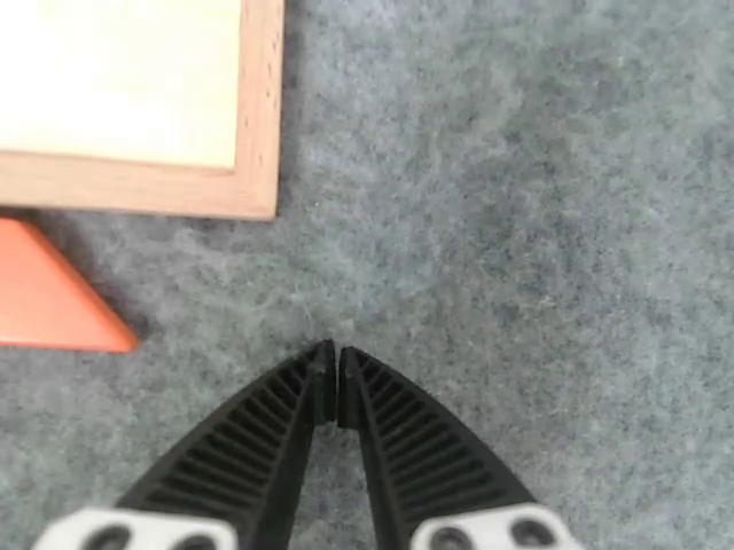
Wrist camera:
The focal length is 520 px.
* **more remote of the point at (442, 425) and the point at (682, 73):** the point at (682, 73)
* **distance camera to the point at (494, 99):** 5.4 inches
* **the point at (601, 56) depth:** 5.6 inches
